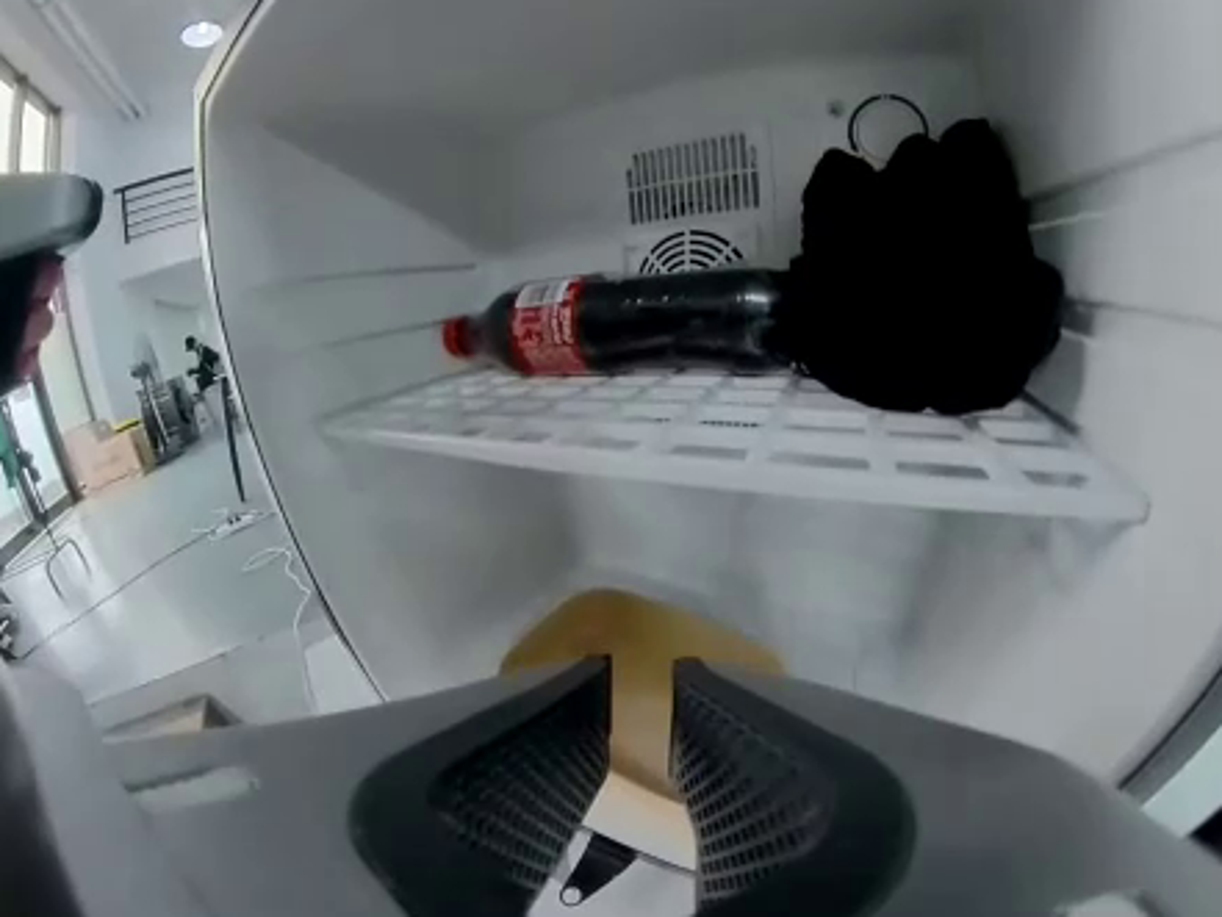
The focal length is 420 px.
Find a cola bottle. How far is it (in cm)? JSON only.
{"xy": [691, 317], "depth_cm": 20.6}
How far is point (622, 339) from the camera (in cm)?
22.1
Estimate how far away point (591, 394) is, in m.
0.208
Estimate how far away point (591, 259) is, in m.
0.283
